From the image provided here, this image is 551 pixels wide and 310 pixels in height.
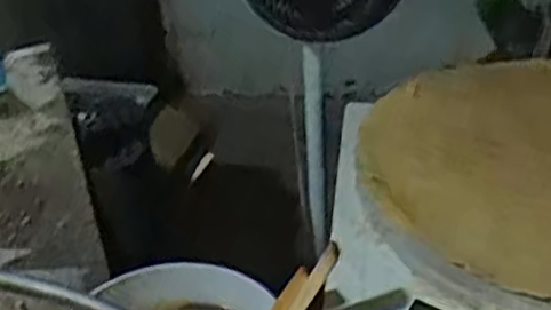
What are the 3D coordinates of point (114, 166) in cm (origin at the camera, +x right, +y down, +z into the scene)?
(-23.4, 1.7, 114.9)

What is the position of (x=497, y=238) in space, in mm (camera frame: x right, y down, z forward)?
(306, 115, 1082)

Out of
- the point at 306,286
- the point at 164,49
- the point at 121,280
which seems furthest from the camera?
the point at 164,49

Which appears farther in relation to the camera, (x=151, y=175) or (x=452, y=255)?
(x=151, y=175)

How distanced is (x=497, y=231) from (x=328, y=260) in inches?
11.63

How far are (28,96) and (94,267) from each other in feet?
0.885

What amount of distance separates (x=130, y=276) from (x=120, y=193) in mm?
182

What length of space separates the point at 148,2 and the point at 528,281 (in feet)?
5.994

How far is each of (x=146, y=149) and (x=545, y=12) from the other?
1.926m

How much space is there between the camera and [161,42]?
285.0 centimetres

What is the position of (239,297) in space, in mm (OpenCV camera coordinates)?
(-47, 185, 1018)

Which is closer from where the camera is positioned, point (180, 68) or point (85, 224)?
point (85, 224)

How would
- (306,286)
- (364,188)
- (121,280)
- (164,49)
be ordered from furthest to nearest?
(164,49), (364,188), (121,280), (306,286)

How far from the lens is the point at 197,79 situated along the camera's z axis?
2933 millimetres

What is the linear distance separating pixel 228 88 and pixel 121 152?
5.645 ft

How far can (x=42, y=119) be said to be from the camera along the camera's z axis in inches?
40.54

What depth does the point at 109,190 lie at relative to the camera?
1.160m

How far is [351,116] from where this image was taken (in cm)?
132.4

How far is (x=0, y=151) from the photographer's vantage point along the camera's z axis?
3.349ft

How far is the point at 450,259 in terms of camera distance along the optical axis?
42.33 inches

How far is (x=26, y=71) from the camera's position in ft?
3.245

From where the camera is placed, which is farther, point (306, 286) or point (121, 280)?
point (121, 280)

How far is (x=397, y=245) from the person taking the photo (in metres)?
1.080
